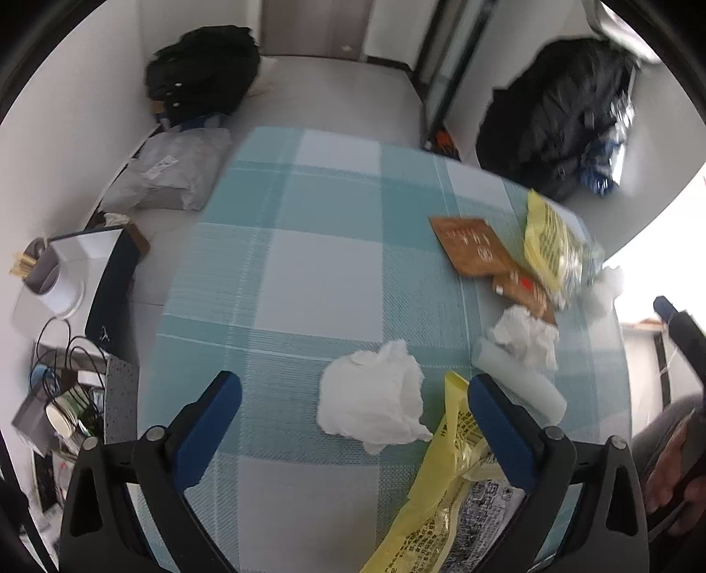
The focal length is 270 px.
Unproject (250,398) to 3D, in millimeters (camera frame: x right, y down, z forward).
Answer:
(-54, 52, 132)

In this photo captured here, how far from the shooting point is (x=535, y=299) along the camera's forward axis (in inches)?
6.98

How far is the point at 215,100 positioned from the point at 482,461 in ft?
3.51

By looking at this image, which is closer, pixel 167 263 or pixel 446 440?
pixel 446 440

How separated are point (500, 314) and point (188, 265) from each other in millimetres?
225

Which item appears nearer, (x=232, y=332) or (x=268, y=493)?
(x=268, y=493)

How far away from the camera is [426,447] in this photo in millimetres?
137

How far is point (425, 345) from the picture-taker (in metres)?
0.16

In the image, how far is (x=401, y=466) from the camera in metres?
0.13

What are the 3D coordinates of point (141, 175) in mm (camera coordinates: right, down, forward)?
(-608, -364, 548)

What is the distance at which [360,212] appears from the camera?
0.20 meters

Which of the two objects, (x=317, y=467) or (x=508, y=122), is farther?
(x=508, y=122)

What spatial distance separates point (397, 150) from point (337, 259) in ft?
0.50

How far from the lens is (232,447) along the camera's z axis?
0.12m

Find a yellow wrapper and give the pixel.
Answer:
[446,494]

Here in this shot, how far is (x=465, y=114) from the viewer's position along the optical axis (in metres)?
0.83

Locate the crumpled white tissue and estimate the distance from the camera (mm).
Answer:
(373,401), 124 mm

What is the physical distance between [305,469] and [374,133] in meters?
1.22

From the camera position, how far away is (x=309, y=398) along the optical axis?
0.14m
